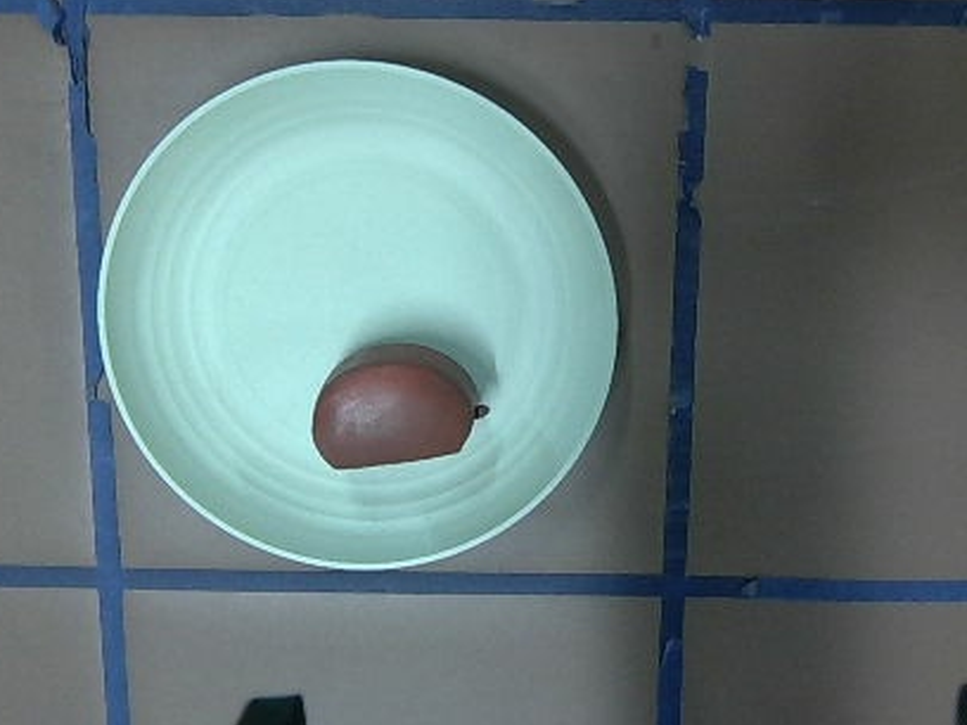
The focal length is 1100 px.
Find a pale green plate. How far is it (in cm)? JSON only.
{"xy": [335, 209], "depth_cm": 43.8}
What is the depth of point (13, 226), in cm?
44.6
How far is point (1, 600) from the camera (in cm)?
47.8
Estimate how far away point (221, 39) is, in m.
0.431
